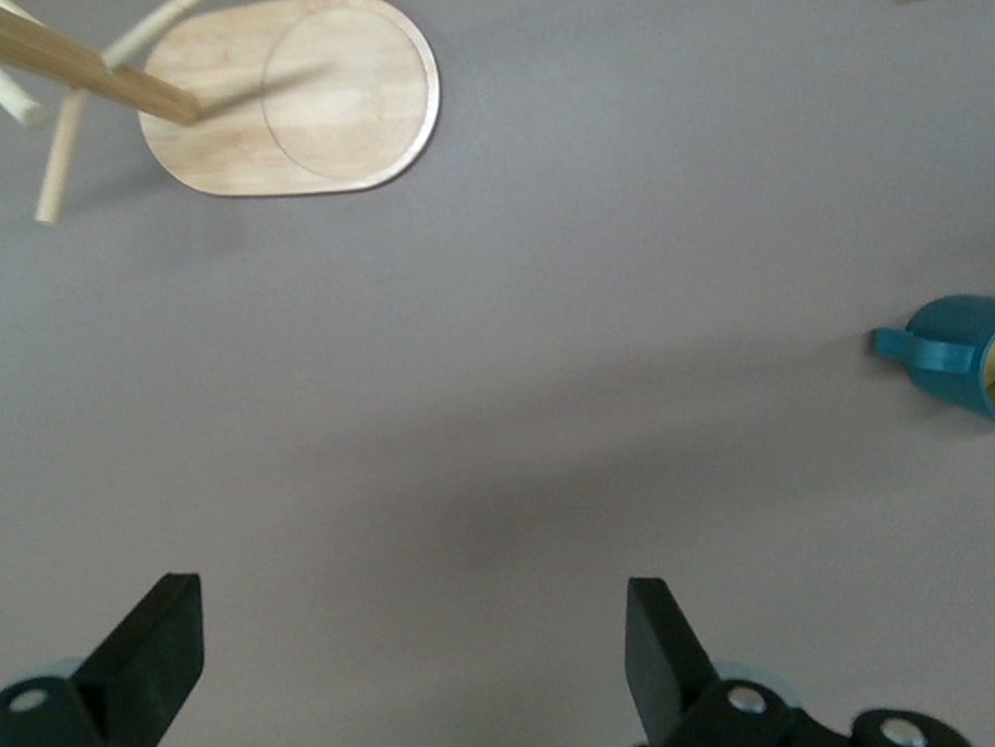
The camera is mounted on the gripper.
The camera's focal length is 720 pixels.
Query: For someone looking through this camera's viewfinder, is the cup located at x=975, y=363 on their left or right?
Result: Right
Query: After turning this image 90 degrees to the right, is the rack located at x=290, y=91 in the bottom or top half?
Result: Top
